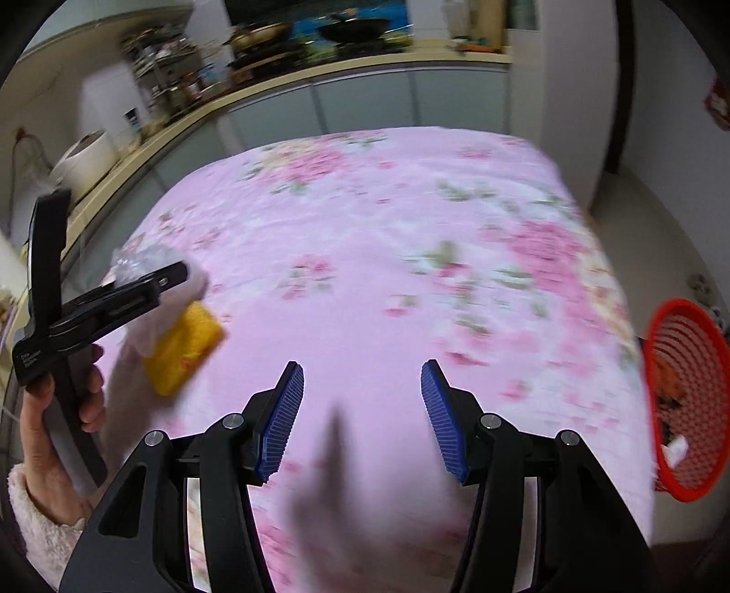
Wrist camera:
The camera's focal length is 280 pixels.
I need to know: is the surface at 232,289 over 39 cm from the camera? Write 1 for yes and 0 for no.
0
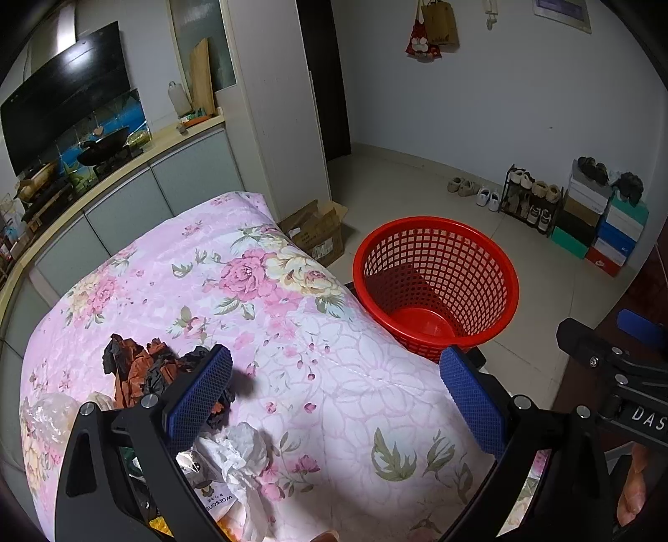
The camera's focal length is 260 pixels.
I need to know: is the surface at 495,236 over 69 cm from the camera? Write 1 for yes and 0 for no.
1
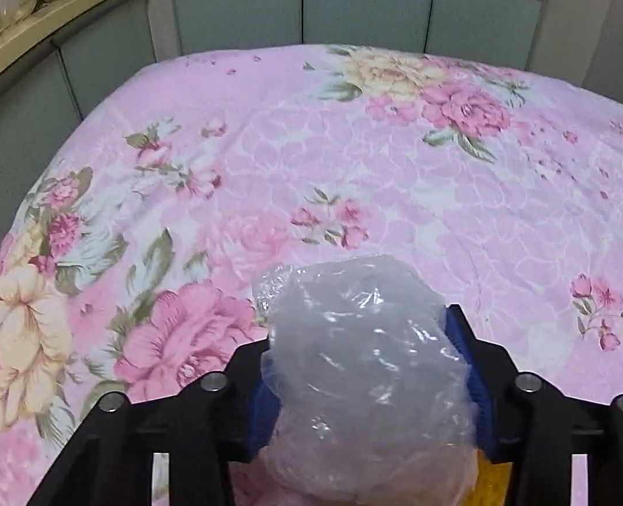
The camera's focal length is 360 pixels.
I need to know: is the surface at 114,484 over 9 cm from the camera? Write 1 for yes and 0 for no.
0
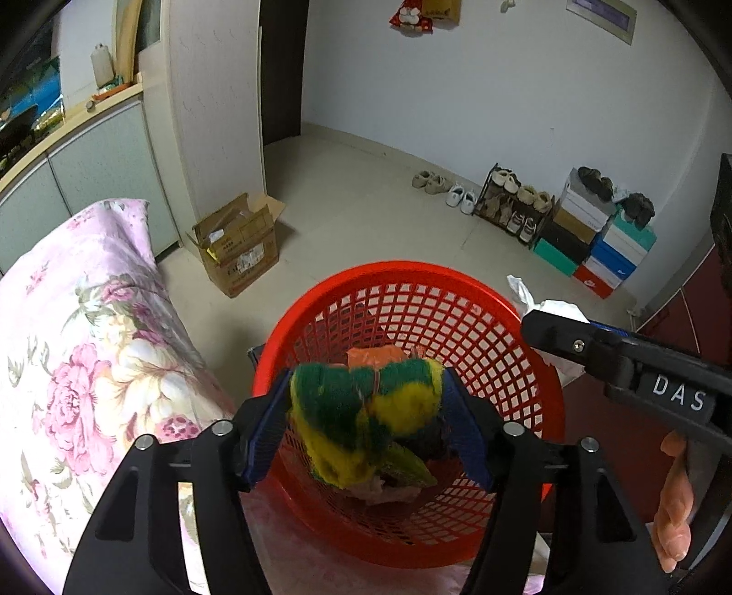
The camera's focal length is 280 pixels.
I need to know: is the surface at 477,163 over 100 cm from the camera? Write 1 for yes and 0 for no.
1
